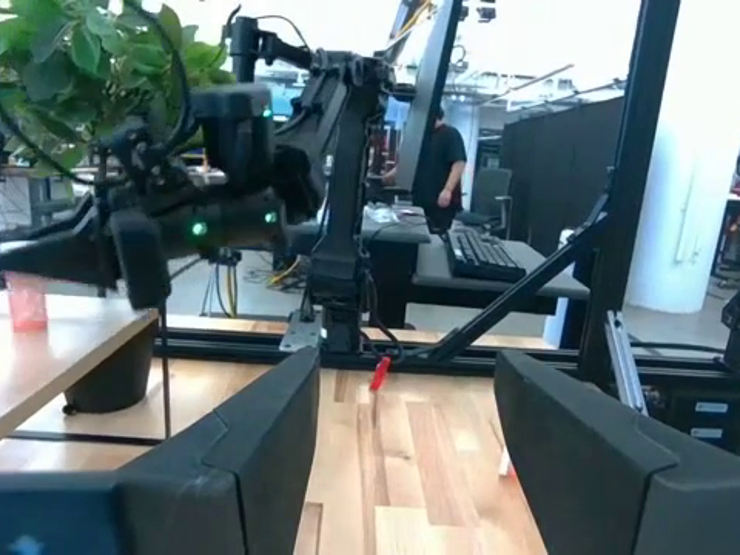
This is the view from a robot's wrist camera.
Prompt: Guess how far pixel (503, 498) is from the lens. Report lengths in centimeters. Tell me briefly.
Response: Approximately 44.3 centimeters.

Prompt: Which is the far one, pixel (577, 424) or pixel (626, 355)? Answer in a sentence.
Response: Pixel (626, 355) is the more distant one.

Prompt: How far off is pixel (450, 494) from whoever took this picture? Report lengths in centimeters. Tell me briefly.
Response: Approximately 44.4 centimeters.

Prompt: Quick one: depth of pixel (602, 364)? Report lengths in centimeters. Answer in a sentence.
Response: It's 69.0 centimeters away.

Prompt: Depth estimate for pixel (145, 269), please. Report lengths in centimeters. Tell me briefly.
Response: Depth: 31.5 centimeters.

Prompt: distance camera pixel (366, 336)
Report lengths in centimeters. Tell me briefly.
Response: Close to 72.6 centimeters.

